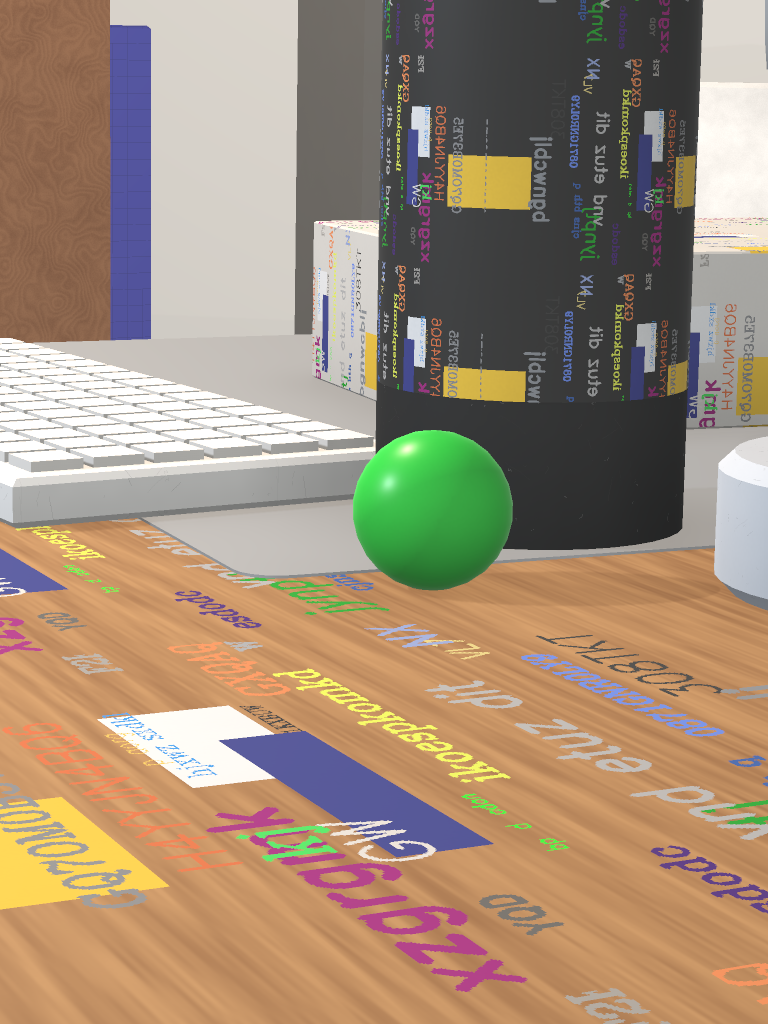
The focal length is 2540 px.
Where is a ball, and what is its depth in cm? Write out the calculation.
Position in the image: (432, 510)
Endpoints: (353, 510), (512, 510)
Size in pixels = 512 - 353 = 159 px
Actual size ≈ 3.9 cm
Distance = focal length * actual size / size in pixels = 2540 * 3.9 / 159 = 62.3 cm
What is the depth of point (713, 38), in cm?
412.3
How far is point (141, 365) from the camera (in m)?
1.060
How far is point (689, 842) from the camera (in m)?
0.436
